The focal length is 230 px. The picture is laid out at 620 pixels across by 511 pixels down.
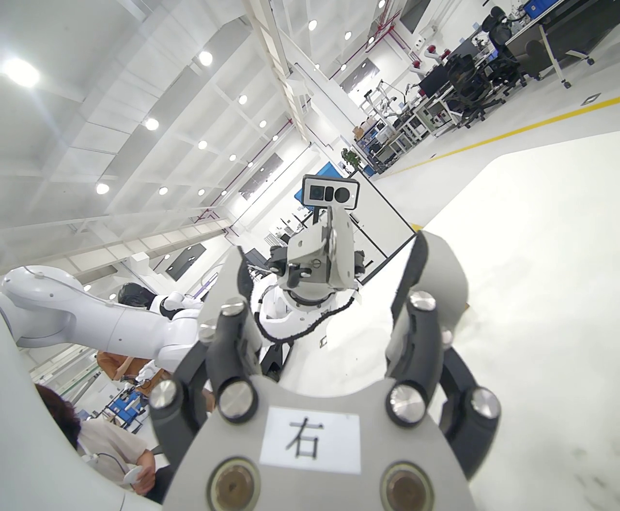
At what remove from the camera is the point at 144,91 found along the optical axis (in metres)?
2.905

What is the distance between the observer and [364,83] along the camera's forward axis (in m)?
6.120

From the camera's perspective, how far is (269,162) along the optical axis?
240.41 inches

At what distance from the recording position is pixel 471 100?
3782 millimetres

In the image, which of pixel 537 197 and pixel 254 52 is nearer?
pixel 537 197

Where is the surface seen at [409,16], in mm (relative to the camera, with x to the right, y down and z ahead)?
(2225, -5724, 5476)

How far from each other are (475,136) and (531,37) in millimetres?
1200

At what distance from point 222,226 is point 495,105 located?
6.227 meters

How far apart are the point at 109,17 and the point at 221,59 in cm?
178.5

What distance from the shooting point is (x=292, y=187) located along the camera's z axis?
5.975m

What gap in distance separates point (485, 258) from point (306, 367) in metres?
2.180

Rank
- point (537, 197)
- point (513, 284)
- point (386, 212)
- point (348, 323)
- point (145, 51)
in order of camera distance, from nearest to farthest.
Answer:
point (513, 284)
point (537, 197)
point (348, 323)
point (386, 212)
point (145, 51)

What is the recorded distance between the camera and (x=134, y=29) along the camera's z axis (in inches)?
87.41

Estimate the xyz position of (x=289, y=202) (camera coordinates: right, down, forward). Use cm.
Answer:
(-73.2, -110.7, 599.4)

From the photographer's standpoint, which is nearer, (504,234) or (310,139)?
(504,234)

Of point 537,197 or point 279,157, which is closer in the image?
point 537,197

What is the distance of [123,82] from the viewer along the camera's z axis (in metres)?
2.603

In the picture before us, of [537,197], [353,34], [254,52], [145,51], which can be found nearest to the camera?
[537,197]

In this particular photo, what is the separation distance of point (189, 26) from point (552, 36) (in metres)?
3.969

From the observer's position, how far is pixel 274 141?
6.023m

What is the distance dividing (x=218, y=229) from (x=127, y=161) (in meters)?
2.899

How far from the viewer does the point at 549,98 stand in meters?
2.217

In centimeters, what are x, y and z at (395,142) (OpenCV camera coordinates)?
(198.5, -262.5, 594.0)
